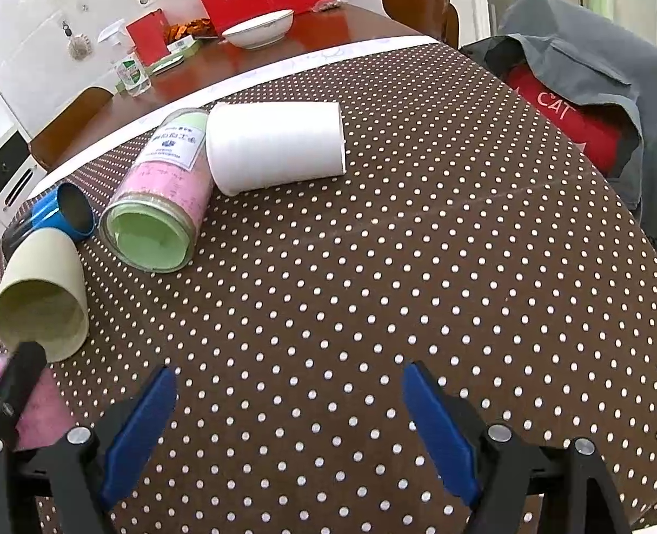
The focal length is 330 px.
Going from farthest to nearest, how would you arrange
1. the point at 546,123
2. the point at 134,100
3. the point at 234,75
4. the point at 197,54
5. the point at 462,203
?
the point at 197,54 → the point at 134,100 → the point at 234,75 → the point at 546,123 → the point at 462,203

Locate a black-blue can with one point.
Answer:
(62, 211)

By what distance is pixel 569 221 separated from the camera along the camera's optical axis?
0.17 meters

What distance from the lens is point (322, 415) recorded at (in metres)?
0.14

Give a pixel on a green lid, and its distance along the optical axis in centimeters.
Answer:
(155,213), 17.5 centimeters

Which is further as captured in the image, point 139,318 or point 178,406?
point 139,318

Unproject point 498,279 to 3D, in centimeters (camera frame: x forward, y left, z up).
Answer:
(16.3, -9.2, -0.6)

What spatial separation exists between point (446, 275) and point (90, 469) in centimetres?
17.4

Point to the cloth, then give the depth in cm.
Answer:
(395,279), 17.7 cm

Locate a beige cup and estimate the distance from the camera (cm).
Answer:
(41, 300), 20.3 cm

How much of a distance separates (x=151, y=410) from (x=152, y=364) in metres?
0.11

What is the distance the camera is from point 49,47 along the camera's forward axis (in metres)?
0.77

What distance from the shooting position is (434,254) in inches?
7.17

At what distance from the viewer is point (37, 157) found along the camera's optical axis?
596 millimetres

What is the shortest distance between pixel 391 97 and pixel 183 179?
22.3cm

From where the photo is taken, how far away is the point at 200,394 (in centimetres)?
15.8

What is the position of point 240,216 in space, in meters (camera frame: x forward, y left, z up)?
(0.237, 0.064, 0.038)

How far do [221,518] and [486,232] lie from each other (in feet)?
0.68

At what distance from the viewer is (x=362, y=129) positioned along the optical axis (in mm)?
273

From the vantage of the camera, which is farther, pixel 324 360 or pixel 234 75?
pixel 234 75

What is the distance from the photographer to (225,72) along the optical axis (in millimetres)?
516

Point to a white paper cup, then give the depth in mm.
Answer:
(277,146), 204 mm

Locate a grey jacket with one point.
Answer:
(612, 95)
